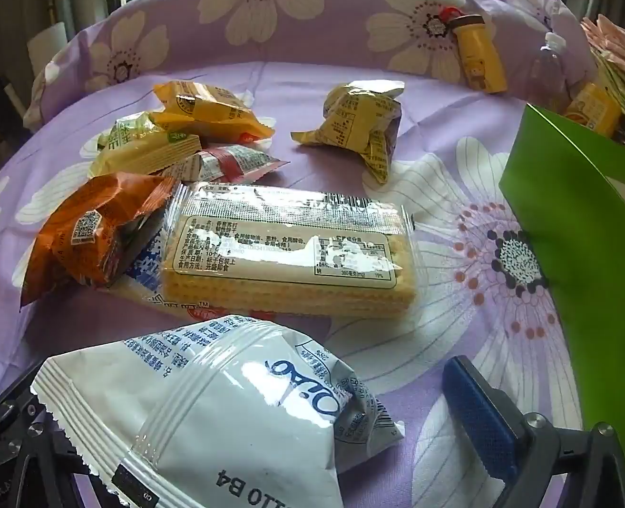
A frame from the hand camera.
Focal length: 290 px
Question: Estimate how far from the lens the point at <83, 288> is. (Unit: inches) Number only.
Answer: 4.9

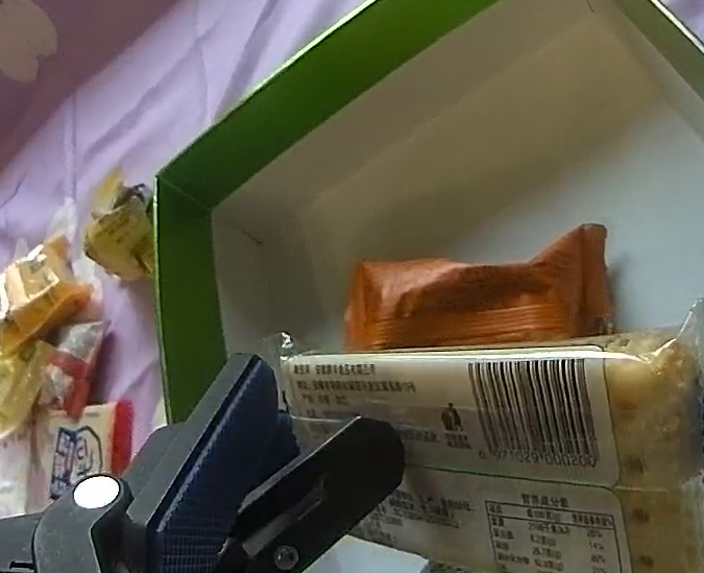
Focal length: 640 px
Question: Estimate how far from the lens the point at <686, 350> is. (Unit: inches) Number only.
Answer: 3.7

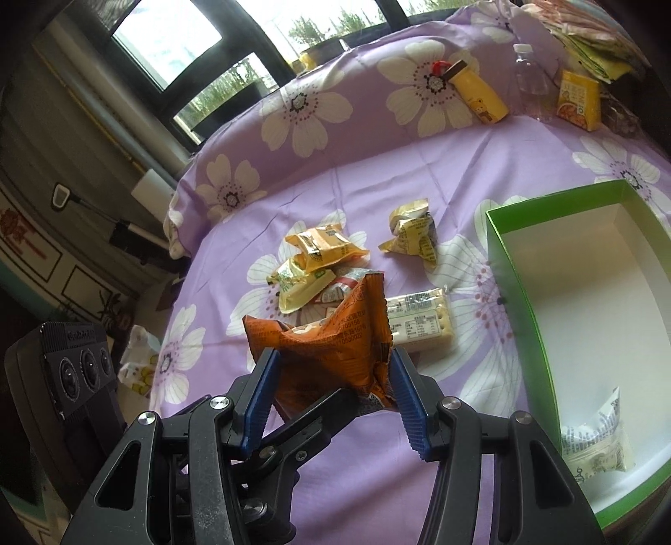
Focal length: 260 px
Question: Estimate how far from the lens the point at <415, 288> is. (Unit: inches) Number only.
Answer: 10.9

